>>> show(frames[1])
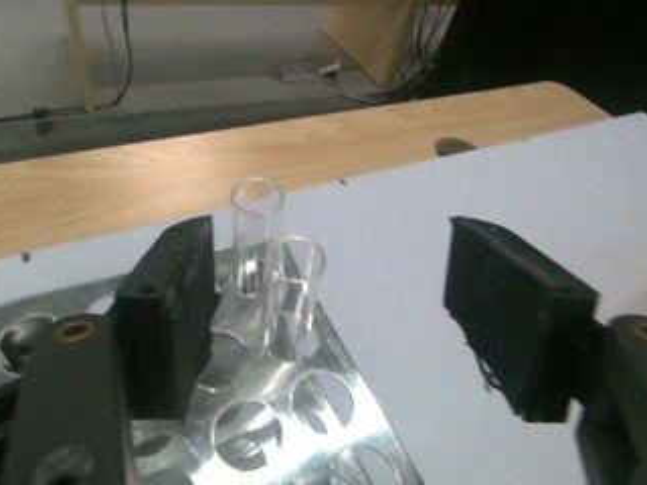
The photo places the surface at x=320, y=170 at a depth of 349 mm.
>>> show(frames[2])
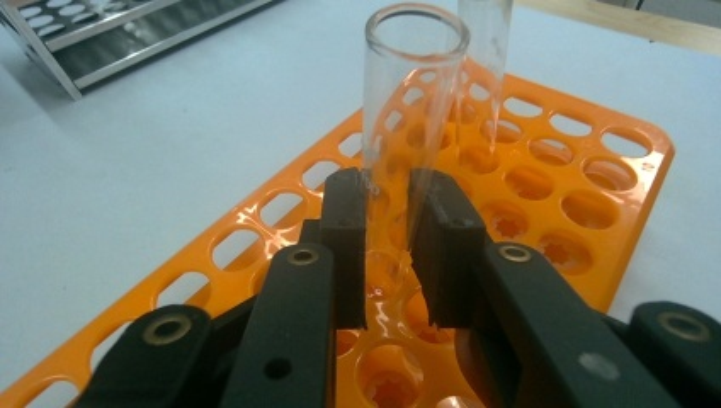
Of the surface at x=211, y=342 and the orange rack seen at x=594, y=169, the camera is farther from the orange rack seen at x=594, y=169.
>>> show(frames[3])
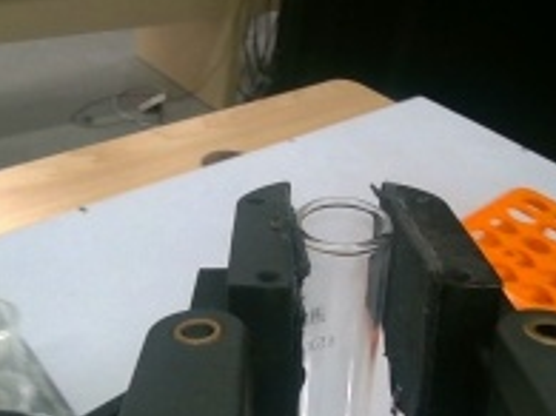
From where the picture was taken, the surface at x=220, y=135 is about 575 mm away.
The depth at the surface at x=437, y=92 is 1400 mm.
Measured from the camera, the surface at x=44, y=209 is 444 mm away.
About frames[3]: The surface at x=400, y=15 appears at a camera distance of 1426 mm.
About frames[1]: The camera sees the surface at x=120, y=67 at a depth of 1562 mm.
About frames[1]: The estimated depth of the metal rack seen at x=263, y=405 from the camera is 121 mm.
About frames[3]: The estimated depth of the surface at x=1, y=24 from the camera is 1502 mm.
